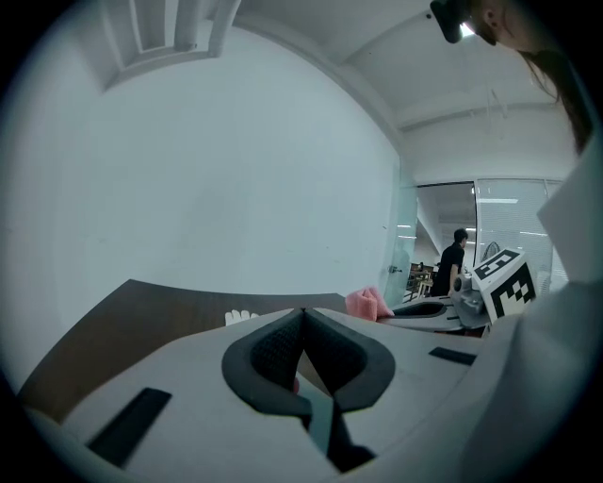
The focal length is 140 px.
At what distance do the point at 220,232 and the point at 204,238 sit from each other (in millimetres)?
72

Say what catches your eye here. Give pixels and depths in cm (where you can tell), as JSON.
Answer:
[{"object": "person", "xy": [454, 258]}, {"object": "cloth", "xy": [368, 304], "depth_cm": 15.7}, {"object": "white work glove", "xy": [241, 316], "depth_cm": 45.3}]

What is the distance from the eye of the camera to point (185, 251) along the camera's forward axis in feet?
1.680

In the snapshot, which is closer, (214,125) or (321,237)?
(214,125)

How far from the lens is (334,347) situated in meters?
0.069

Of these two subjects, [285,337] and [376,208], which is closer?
[285,337]

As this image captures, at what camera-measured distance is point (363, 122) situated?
3.916ft

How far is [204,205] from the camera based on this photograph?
0.549 m

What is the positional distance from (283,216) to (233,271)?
382 mm

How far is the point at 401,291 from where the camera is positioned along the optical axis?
161.5 cm

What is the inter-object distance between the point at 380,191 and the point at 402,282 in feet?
3.947

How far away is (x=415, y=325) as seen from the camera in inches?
4.60

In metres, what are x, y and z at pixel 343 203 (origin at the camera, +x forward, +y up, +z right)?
(1.036, 0.284, 0.303)

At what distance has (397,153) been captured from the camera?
1699 millimetres

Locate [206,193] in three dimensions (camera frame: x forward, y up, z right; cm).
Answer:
(54.9, 21.0, -43.1)

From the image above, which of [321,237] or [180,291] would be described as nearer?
[180,291]

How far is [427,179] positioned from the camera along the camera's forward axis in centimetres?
188.9

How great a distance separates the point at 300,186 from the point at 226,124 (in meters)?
0.527
